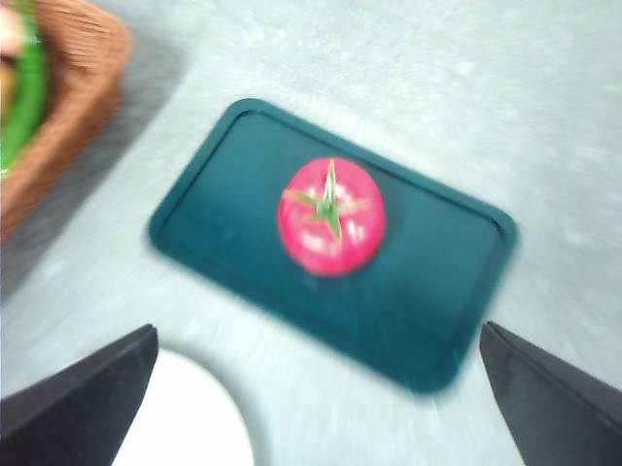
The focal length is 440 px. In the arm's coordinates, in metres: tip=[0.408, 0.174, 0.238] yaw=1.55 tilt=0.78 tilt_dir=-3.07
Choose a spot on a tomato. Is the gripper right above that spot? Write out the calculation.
Tomato: at (330, 216)
Going straight down, the gripper lands at: (341, 386)
Offset right in the image ≈ -0.004 m
Offset up in the image ≈ 0.098 m
Image right, in the arm's axes = (cos(yaw), sin(yaw)) = (cos(1.55), sin(1.55)) = (0.021, 1.000)
Image up, in the arm's axes = (-sin(yaw), cos(yaw)) = (-1.000, 0.021)
Move = offset right × image right + offset up × image up = -0.004 × (0.021, 1.000) + 0.098 × (-1.000, 0.021) = (-0.098, -0.002) m
New position = tip + move = (0.408, 0.174) + (-0.098, -0.002) = (0.310, 0.172) m
Length of the move = √((-0.098)² + (-0.002)²) = 0.098 m
Lined up (within 0.02 m)? 0.098 ≥ 0.02, so no
